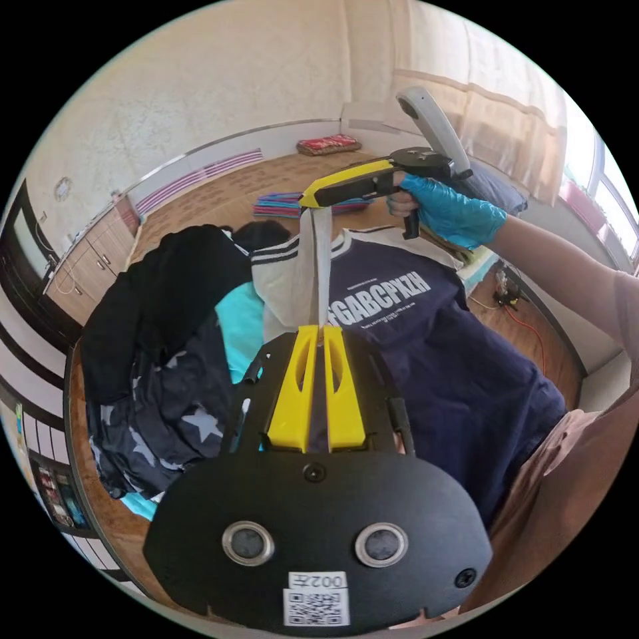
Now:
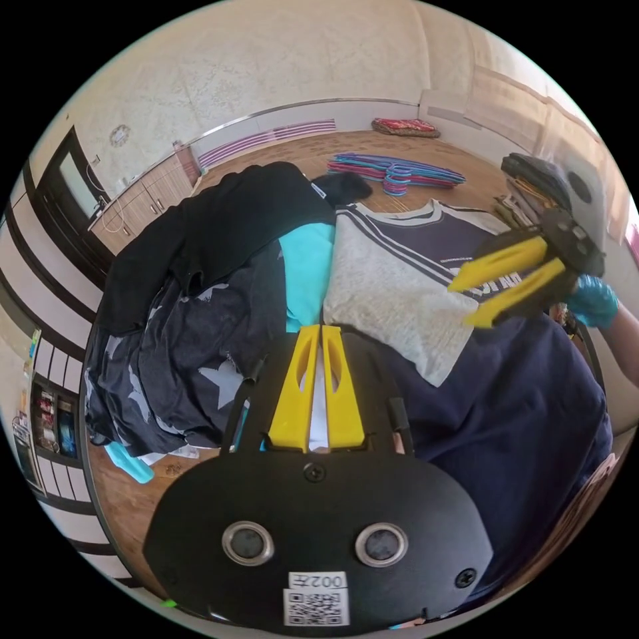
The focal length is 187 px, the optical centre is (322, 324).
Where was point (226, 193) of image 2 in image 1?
[166, 262]
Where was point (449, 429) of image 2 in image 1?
hidden
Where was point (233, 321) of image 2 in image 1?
[196, 379]
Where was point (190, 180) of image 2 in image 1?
[131, 230]
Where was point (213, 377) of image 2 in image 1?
[193, 420]
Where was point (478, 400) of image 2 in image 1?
hidden
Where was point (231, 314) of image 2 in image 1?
[194, 374]
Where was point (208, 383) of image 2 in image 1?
[190, 426]
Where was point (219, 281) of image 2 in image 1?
[179, 350]
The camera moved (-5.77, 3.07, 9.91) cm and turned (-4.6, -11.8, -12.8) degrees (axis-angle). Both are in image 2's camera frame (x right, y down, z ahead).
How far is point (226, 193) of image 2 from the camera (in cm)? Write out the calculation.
Same point in image 1: (166, 262)
Lens distortion: too large to triangulate
Depth ≈ 36.5 cm
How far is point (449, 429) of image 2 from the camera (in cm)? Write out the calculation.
Same point in image 1: hidden, so can't triangulate
Depth ≈ 16.5 cm
